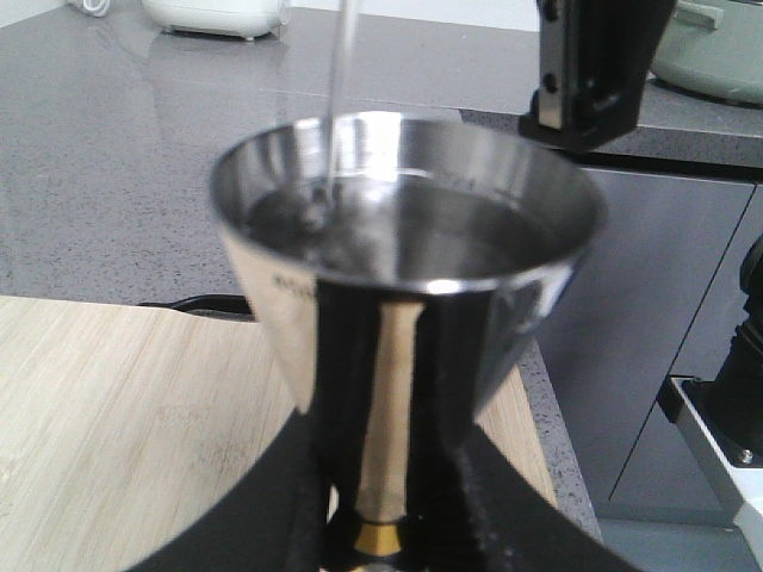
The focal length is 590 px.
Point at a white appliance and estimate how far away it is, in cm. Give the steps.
Location: (227, 23)
Opposite edges: (153, 20), (286, 20)
Apparent span = 286 − 153 = 133 px
True span ≈ 19.8 cm
Depth = focal length × true span ÷ apparent span = 590 × 19.8 ÷ 133 = 87.8 cm
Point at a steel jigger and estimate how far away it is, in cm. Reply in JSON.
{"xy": [401, 303], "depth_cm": 5.3}
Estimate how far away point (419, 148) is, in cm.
9.5
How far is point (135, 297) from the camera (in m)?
0.34
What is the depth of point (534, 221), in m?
0.09
